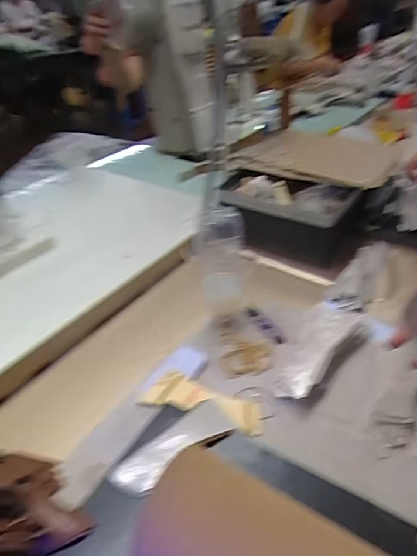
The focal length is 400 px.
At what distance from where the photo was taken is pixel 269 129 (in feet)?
3.538

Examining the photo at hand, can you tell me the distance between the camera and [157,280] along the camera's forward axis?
76.1 cm

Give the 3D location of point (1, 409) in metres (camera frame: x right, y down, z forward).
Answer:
(-0.282, 0.179, 0.548)

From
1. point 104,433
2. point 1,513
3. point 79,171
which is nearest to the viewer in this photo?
point 1,513

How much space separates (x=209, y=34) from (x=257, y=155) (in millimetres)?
453

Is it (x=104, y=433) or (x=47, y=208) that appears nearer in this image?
(x=104, y=433)

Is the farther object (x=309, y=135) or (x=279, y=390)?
(x=309, y=135)

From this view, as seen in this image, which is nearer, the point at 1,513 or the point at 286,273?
the point at 1,513

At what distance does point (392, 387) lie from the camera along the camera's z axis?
0.517 meters

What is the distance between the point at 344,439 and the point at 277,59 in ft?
3.038

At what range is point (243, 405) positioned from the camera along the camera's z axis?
1.731 ft

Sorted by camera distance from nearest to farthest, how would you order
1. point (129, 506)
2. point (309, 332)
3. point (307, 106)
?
point (129, 506)
point (309, 332)
point (307, 106)

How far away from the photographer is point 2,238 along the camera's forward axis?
0.791 m

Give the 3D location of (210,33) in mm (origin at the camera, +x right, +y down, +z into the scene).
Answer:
(6, -674, 1106)

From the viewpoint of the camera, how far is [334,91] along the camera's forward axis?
5.220 feet

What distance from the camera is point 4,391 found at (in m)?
0.564

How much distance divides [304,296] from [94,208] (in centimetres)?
53.7

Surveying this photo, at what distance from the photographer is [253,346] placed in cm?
61.1

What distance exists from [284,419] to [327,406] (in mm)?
58

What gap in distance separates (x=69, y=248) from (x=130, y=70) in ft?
2.181

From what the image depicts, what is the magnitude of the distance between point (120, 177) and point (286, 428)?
2.642 feet

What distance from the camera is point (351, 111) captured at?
1.513 meters

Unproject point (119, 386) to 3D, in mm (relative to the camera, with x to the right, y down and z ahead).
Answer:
(-132, 161, 594)
